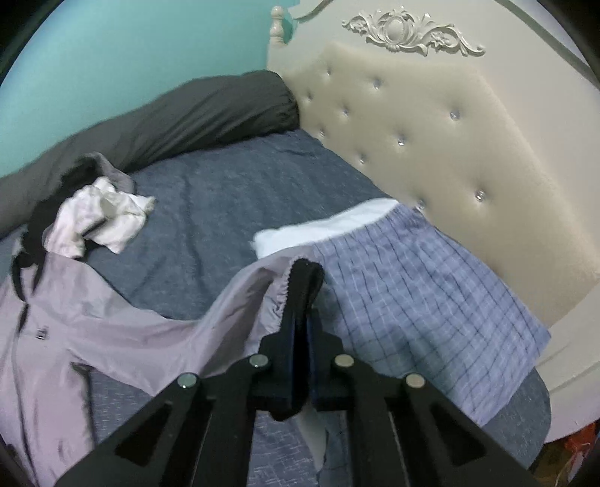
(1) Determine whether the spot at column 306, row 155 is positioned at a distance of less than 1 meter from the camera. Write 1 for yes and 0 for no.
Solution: 1
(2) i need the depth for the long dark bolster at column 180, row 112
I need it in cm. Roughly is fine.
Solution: It's 52 centimeters away.
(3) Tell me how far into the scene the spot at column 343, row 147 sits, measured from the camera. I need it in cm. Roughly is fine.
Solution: Looks like 53 centimeters.
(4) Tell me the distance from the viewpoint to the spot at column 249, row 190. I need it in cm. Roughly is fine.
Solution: It's 49 centimeters away.
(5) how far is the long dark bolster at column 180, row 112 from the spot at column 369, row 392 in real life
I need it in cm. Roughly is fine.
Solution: Estimated: 76 centimeters.
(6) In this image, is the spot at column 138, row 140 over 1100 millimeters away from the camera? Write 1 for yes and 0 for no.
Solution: 0
